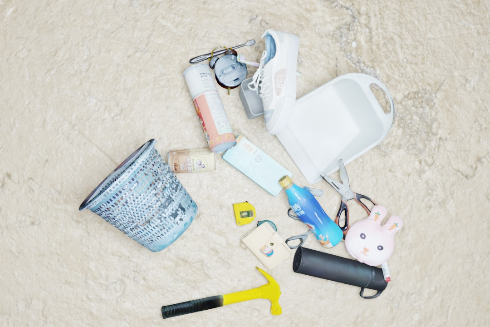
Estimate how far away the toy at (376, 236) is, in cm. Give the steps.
Edge pixels: (386, 208), (355, 259)
True span across the line of sight ≈ 15.3 cm
Apparent span = √((386 − 355)² + (259 − 208)²) = 60 px
Focal length ≈ 420 px
Distance = focal length × true span ÷ apparent span = 420 × 15.3 ÷ 60 = 107.1 cm
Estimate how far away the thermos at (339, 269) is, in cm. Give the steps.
Edge pixels: (293, 258), (386, 287)
True span across the line of sight ≈ 25.1 cm
Apparent span = √((386 − 293)² + (287 − 258)²) = 97 px
Distance = focal length × true span ÷ apparent span = 420 × 25.1 ÷ 97 = 108.7 cm
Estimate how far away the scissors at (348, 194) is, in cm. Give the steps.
Edge pixels: (339, 159), (375, 205)
True span across the line of sight ≈ 15.3 cm
Apparent span = √((375 − 339)² + (205 − 159)²) = 58 px
Distance = focal length × true span ÷ apparent span = 420 × 15.3 ÷ 58 = 110.8 cm
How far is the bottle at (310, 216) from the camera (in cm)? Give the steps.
Edge pixels: (280, 178), (332, 247)
True span across the line of sight ≈ 21.8 cm
Apparent span = √((332 − 280)² + (247 − 178)²) = 86 px
Distance = focal length × true span ÷ apparent span = 420 × 21.8 ÷ 86 = 106.5 cm
